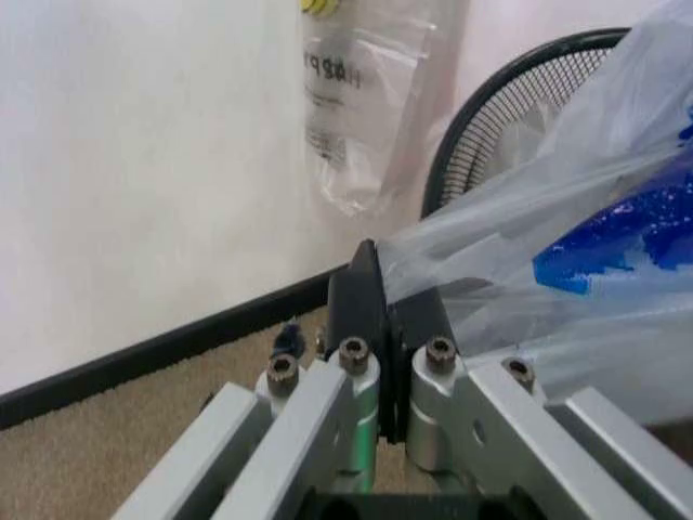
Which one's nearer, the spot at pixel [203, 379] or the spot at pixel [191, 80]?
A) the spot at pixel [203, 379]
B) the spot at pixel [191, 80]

B) the spot at pixel [191, 80]

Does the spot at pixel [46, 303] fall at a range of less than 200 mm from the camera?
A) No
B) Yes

A) No

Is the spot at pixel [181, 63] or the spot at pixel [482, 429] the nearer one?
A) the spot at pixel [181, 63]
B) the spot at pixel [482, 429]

B) the spot at pixel [482, 429]

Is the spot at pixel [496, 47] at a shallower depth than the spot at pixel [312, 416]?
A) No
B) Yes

A) No

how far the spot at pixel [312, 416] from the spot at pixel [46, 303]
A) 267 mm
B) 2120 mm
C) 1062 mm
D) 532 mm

D) 532 mm

